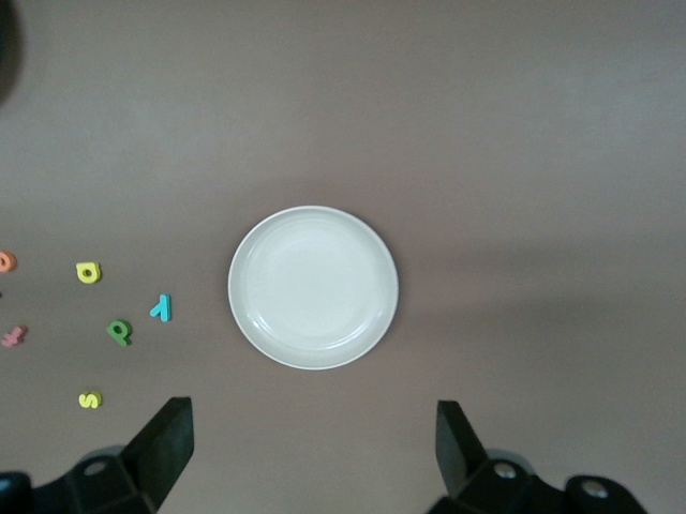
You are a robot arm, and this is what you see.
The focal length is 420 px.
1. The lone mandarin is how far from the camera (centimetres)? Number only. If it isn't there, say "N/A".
N/A
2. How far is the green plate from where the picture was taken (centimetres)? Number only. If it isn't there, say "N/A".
N/A
3. Give the pixel coordinates of a beige plate. If it isn't there, say "N/A".
(312, 287)
4. What distance separates the surface at (546, 230) from the surface at (370, 447) (centimetres)? Number only.
35.5
